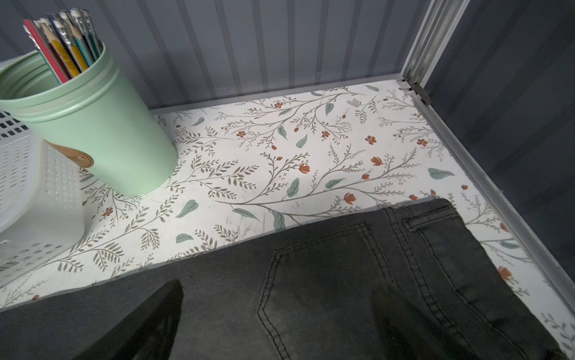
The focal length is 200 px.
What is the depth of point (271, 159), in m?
0.323
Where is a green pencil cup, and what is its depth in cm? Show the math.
Pixel: (90, 115)
Endpoints: (63, 153), (121, 73)
Size in pixels = sqrt((121 - 63)^2 + (153 - 73)^2) = 99 px
Real size: about 10.3 cm
Distance from the camera = focal length * real size / size in pixels = 200 * 10.3 / 99 = 20.8 cm
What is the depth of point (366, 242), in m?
0.237
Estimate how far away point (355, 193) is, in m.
0.281
